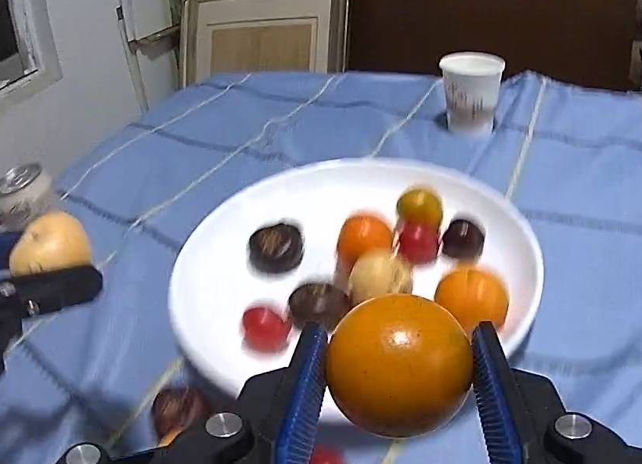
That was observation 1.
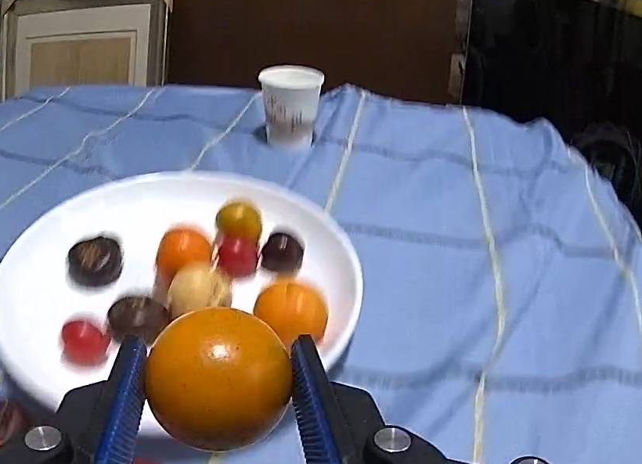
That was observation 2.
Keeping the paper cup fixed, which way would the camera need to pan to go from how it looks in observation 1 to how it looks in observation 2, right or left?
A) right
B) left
A

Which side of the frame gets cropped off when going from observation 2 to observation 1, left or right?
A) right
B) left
A

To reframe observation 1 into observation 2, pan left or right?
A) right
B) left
A

